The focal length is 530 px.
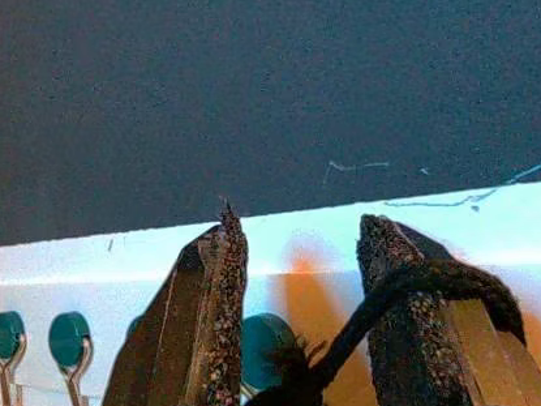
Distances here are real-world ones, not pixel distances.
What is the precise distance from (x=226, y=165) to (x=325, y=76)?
1.77 inches

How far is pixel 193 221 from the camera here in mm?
183

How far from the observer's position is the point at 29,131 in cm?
25.5

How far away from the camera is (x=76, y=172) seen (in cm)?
22.9

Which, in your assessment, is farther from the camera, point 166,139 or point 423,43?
point 166,139

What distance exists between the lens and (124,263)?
199 millimetres

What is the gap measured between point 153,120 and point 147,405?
149mm

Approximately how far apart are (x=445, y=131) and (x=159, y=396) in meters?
0.100

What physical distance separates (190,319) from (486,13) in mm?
108

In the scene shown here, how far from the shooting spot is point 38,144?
0.249m

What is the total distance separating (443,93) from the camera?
137mm

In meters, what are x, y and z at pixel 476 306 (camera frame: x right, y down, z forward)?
(0.030, 0.015, 0.078)

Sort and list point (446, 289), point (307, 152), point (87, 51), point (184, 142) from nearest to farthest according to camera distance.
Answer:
point (446, 289) < point (307, 152) < point (184, 142) < point (87, 51)

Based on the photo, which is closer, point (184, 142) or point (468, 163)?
point (468, 163)

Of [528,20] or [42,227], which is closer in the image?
[528,20]

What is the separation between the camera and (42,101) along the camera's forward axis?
0.251 metres

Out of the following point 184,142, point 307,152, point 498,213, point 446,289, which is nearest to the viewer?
point 446,289

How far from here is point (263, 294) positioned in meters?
0.153

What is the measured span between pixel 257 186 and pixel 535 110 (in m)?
0.082

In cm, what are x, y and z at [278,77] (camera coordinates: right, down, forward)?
(0.3, -4.1, 16.8)

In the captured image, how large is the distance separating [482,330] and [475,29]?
8.9 cm

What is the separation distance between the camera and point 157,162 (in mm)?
199

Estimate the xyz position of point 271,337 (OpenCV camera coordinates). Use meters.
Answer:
(0.000, 0.035, 0.140)
